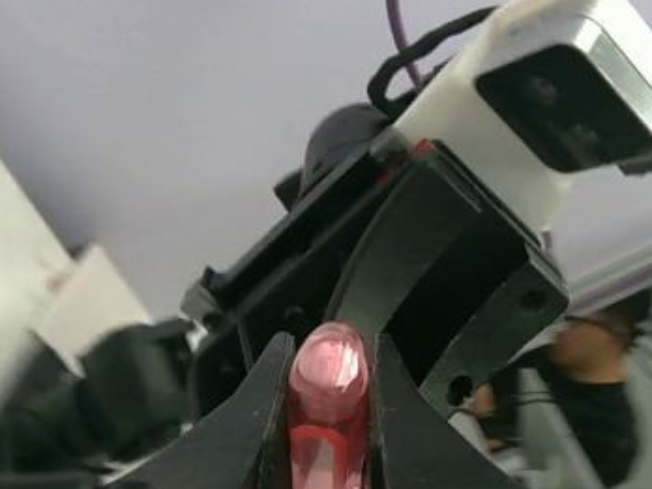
the depth at the translucent pink cap @ column 326, row 465, in centimeters?
12 centimeters

please estimate depth for the surface at column 246, row 47
(Unit: centimeters)
73 centimeters

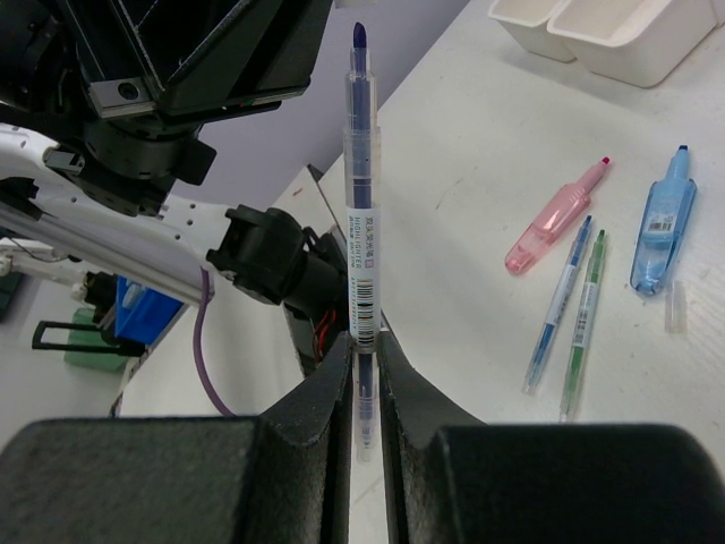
the depth at the green pen @ column 583, row 323, in centimeters?
31 centimeters

please estimate depth for the surface at column 358, row 150
(Unit: centimeters)
12 centimeters

